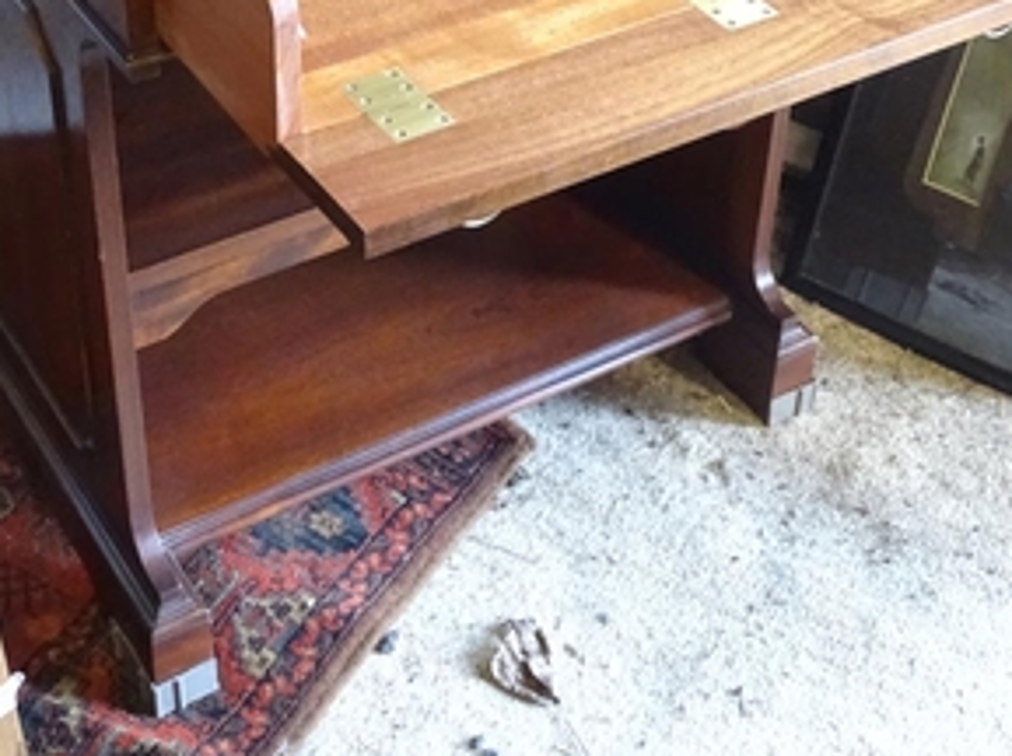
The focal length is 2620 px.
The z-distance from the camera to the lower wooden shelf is 2.00 m.
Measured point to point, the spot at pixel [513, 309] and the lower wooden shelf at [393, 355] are 0.11 m apart.
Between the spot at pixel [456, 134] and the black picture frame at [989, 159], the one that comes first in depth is the spot at pixel [456, 134].
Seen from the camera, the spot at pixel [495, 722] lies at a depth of 1.86 m.
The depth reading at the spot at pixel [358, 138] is 1.40 m.
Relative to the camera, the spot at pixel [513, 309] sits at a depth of 2.06 m.
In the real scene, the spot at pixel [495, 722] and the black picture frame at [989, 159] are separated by 0.64 m, point to point.
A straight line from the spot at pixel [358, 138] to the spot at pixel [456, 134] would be 0.05 m long.
